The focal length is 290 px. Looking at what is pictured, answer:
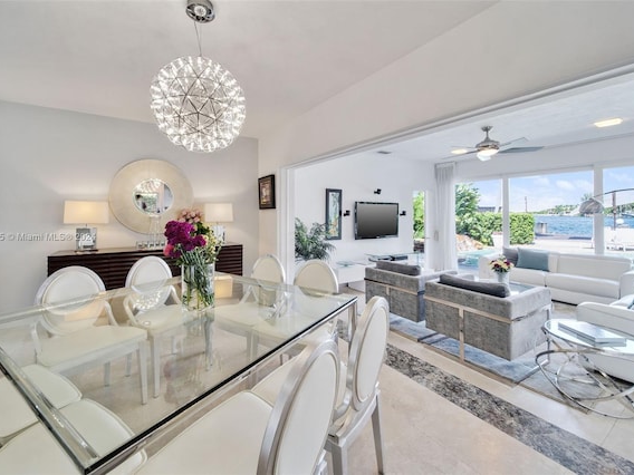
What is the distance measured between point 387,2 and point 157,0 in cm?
141

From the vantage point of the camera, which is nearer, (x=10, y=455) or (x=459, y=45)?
(x=10, y=455)

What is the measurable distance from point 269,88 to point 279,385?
277 centimetres

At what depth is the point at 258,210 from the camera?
487 cm

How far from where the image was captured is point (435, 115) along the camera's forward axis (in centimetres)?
217

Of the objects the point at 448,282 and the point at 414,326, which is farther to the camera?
the point at 414,326

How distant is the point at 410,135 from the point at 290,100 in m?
1.50

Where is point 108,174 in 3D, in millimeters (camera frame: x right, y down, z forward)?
(-2716, -820, 3670)

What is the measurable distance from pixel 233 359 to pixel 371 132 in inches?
90.2

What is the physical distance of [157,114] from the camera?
1775 millimetres

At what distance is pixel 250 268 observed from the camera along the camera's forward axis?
482 centimetres

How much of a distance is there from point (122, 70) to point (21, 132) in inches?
71.2

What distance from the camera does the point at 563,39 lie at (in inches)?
62.4

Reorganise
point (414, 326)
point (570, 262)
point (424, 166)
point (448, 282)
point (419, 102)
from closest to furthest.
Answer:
point (419, 102) → point (448, 282) → point (414, 326) → point (570, 262) → point (424, 166)

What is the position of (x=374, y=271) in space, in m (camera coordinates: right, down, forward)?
(0.75, 0.45, 3.78)

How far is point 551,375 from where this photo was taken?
253cm

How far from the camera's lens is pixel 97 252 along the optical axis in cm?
328

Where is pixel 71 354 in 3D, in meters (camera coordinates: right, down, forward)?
(-1.36, 0.65, 1.55)

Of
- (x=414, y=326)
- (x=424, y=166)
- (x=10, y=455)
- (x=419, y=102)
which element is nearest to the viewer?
(x=10, y=455)

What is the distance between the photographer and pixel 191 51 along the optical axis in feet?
7.48

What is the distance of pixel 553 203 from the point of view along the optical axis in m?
5.86

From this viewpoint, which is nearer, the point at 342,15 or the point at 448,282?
the point at 342,15

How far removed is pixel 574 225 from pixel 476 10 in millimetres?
5537
